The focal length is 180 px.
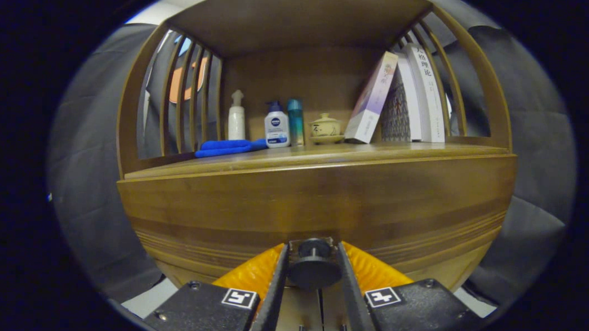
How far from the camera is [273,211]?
0.140 m

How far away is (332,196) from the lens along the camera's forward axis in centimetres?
13.2

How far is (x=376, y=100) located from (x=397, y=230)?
25.6 centimetres

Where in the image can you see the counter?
(398, 149)

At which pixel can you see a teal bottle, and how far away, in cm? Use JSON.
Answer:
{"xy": [295, 121], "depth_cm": 44.9}

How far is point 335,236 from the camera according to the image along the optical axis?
0.451 ft

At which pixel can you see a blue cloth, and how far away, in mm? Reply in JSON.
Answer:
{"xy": [225, 147], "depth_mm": 354}

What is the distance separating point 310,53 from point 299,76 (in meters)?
0.101

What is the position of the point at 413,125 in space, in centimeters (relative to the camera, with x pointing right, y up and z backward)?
(23.2, 9.6, -28.8)

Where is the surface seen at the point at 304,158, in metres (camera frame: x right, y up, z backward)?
(0.007, 0.006, -0.140)

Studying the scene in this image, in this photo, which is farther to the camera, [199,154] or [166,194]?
[199,154]

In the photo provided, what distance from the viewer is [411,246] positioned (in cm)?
13.4

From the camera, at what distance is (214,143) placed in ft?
1.191

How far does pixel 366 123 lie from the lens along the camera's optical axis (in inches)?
11.31

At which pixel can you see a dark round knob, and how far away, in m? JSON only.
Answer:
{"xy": [314, 269], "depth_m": 0.104}

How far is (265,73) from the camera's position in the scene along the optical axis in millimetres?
454

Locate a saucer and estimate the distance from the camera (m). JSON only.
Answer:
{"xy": [327, 140], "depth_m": 0.395}

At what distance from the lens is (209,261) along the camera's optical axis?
15.9 cm

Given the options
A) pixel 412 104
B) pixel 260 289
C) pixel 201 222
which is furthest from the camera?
pixel 412 104

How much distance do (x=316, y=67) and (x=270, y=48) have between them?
0.163 meters

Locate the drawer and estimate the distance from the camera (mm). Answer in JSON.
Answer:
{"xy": [314, 205], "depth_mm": 135}

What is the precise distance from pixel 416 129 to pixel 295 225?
0.315 meters

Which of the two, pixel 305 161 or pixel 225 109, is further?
pixel 225 109
